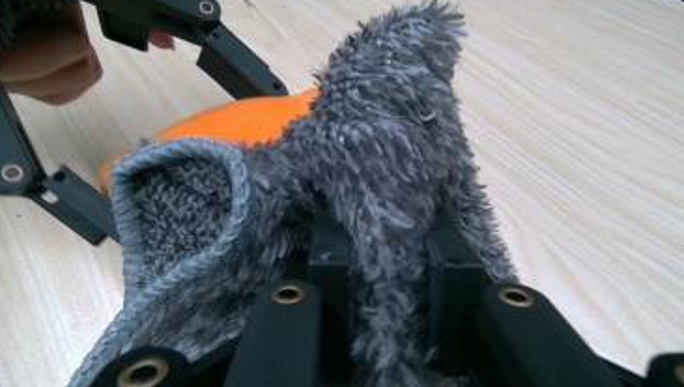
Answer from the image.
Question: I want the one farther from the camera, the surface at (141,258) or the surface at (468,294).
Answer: the surface at (141,258)

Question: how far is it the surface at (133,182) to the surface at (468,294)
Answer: 3.0 in

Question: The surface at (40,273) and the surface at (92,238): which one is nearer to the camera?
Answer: the surface at (92,238)

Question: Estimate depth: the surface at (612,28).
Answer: 14.6 in

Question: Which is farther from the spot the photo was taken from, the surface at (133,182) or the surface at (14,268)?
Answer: the surface at (14,268)

